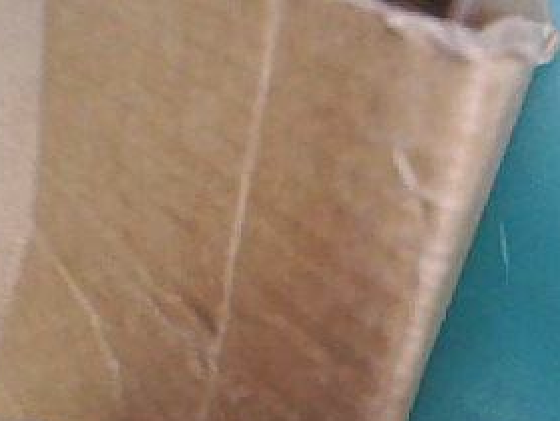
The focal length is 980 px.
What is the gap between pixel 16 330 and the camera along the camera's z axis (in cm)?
22.7

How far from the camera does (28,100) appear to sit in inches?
8.93

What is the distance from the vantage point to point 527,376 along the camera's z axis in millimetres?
203

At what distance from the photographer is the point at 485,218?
7.94 inches

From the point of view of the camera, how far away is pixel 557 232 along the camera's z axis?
197 millimetres
